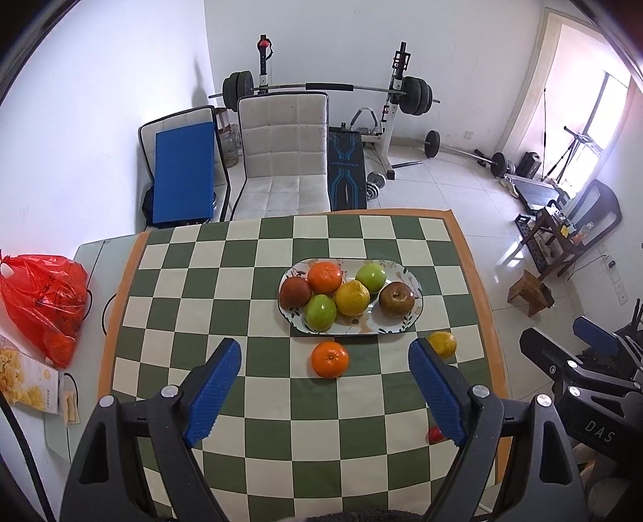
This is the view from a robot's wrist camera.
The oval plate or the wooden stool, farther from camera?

the wooden stool

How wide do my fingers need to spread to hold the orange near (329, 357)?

6.0 cm

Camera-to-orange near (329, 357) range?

37.1 cm

